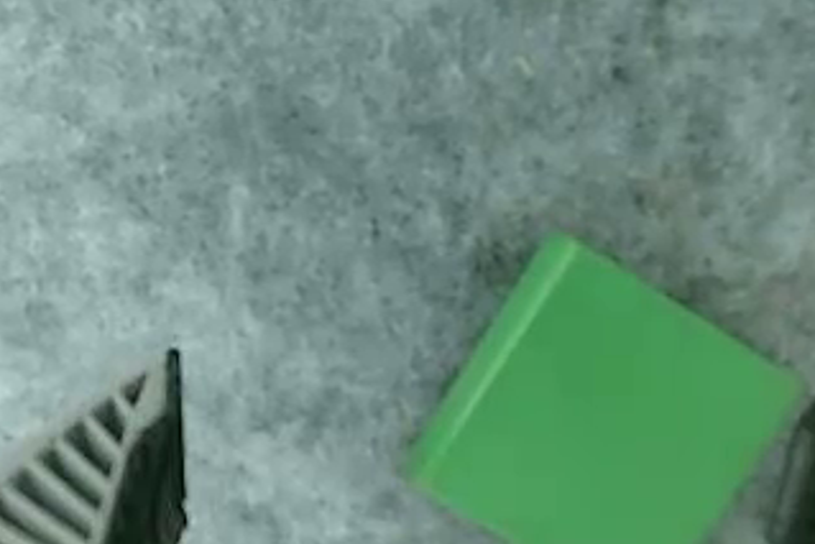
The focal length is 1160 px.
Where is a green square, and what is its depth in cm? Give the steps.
Position in the image: (604, 427)
Edges: (475, 350), (729, 508)
Span in pixels = sqrt((729 - 475)**2 + (508 - 350)**2) = 299 px
Actual span ~ 3.4 cm
Distance = focal length * actual span / span in pixels = 1160 * 3.4 / 299 = 13.2 cm
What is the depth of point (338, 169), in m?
0.132
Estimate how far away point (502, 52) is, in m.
0.131
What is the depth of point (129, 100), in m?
0.130
